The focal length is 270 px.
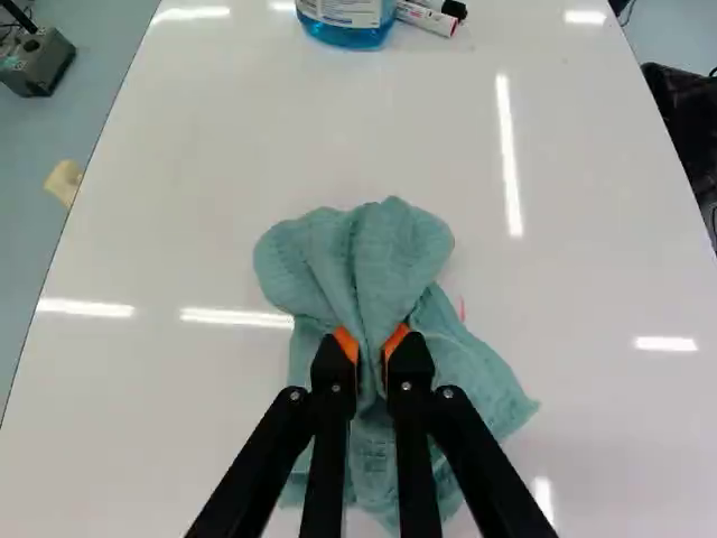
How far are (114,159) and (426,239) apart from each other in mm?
320

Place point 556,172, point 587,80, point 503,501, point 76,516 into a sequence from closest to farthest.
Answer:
point 503,501, point 76,516, point 556,172, point 587,80

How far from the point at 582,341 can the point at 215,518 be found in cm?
25.3

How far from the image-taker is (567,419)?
0.193m

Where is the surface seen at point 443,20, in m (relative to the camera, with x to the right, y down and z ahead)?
(0.087, -0.301, 0.304)

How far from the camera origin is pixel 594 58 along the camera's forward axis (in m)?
0.305

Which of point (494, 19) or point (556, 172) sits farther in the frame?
point (494, 19)

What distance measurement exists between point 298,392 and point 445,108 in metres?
0.305

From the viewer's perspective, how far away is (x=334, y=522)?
78mm

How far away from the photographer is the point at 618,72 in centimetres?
29.8

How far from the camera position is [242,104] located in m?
0.283

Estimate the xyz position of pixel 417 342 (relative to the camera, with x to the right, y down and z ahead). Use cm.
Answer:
(2.9, 3.7, 15.8)

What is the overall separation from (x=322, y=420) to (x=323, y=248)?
113mm

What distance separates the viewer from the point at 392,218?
0.653ft

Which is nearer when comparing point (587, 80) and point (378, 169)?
point (378, 169)

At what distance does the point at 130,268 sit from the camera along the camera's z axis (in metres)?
0.229

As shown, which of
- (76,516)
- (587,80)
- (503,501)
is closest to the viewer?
(503,501)

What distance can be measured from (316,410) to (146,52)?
1.500 feet

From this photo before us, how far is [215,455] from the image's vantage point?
0.187 m

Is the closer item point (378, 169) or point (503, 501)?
point (503, 501)

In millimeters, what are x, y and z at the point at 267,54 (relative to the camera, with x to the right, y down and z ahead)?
(-118, -262, 307)

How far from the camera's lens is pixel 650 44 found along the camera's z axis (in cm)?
143.3

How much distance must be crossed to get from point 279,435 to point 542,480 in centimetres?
19.1
